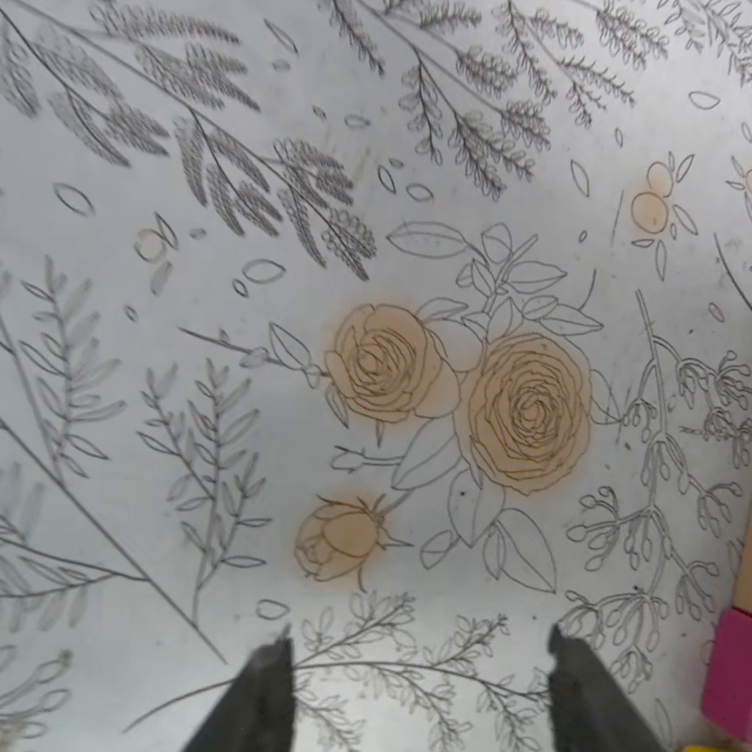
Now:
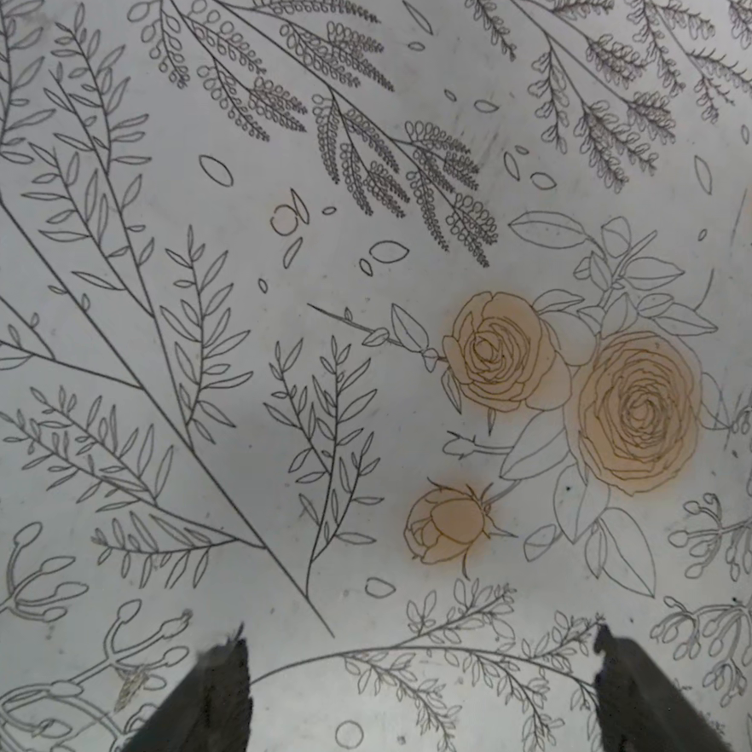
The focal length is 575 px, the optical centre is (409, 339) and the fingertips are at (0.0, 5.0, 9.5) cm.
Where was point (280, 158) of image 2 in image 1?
[142, 183]
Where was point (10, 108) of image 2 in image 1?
out of view
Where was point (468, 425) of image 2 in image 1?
[356, 439]
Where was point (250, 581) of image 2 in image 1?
[133, 614]
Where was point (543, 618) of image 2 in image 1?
[445, 624]
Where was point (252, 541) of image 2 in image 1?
[133, 574]
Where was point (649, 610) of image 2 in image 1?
[551, 606]
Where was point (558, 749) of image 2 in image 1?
out of view
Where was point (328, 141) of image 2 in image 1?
[193, 164]
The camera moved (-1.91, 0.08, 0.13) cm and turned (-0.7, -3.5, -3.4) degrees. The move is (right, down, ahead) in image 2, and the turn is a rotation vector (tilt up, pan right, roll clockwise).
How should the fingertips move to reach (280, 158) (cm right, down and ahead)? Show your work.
Match in image 1: (142, 183)
Lens distortion: small
Corrected for the turn = (142, 183) rotated by (0.7, 3.5, 3.4) degrees = (192, 165)
Shift in x = 192 - 280 = -88 px
Pixels from centre = 192 - 409 = -217 px
Depth = (focal length * move right - pixels from centre * move ahead) / shift = (575 * (-1.91) - (-217) * 0.13) / (-88) = (-1098.25 - (-28.21)) / (-88) = -1070.04 / (-88) = 12.2 cm
Right of the camera ~ -2.8 cm
Down from the camera ~ -3.6 cm
Offset = (right, down, depth) - fingertips = (-2.8, -3.6, 12.2) - (0.0, 5.0, 9.5) = (-2.8, -8.6, 2.7) cm
Would the fingertips close on that exact spot? no
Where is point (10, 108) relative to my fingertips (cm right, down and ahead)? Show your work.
Match in image 1: out of view, so can't triangulate
Depth ~ 10.7 cm
Right of the camera ~ -7.5 cm
Down from the camera ~ -4.0 cm
Offset = (right, down, depth) - fingertips = (-7.5, -4.0, 10.7) - (0.0, 5.0, 9.5) = (-7.5, -9.0, 1.2) cm
Would the fingertips close on that exact spot? no
